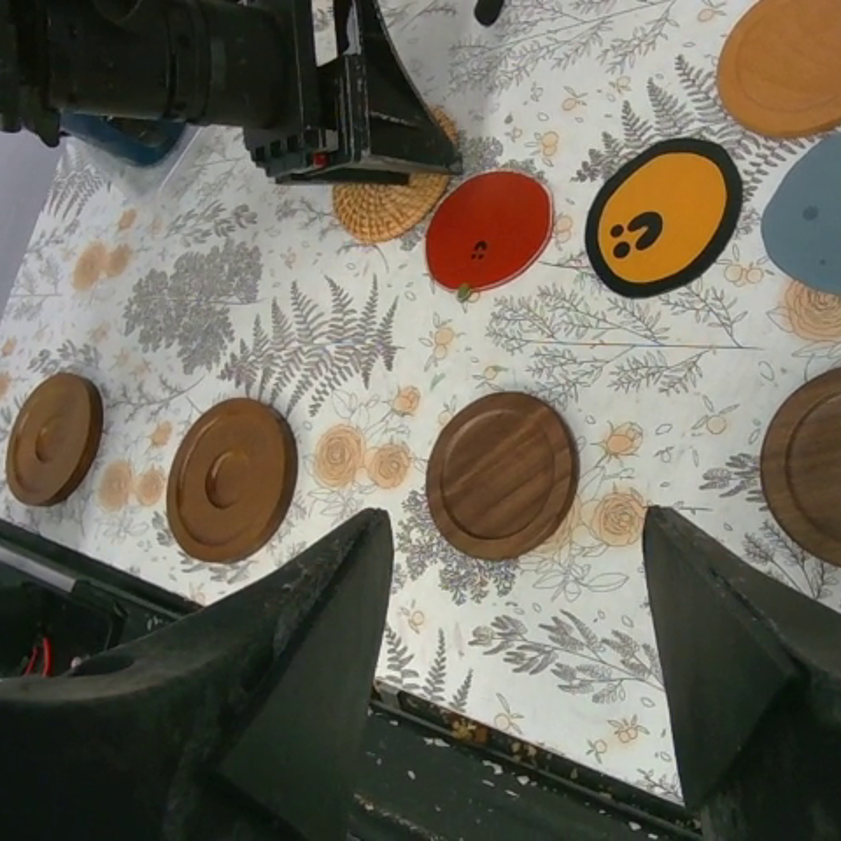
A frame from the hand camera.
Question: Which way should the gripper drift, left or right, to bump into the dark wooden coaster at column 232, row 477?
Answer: Left.

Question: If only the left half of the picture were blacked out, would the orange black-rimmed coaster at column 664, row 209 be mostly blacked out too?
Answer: No.

